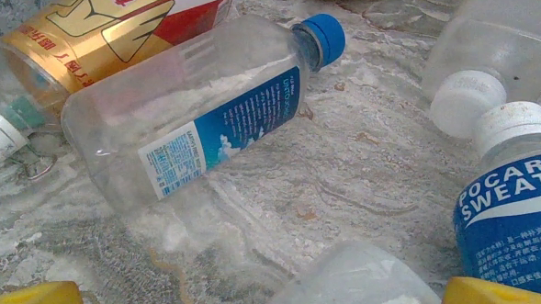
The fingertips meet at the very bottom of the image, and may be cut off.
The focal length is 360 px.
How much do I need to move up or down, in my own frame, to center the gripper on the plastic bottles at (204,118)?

Offset is 0.020 m up.

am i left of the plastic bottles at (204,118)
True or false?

False

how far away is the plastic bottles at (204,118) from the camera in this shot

About 0.163 m from the camera.

